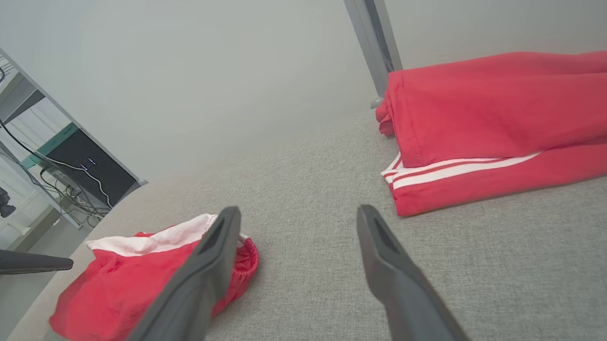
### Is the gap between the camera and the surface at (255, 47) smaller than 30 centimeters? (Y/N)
N

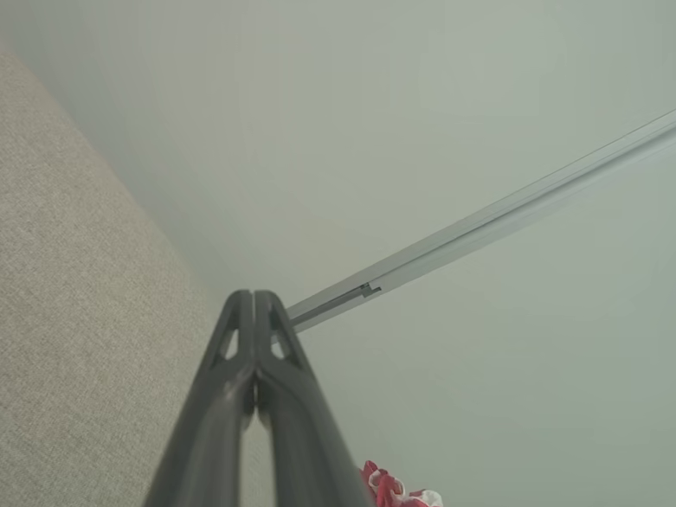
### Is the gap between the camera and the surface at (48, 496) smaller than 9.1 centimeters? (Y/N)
N

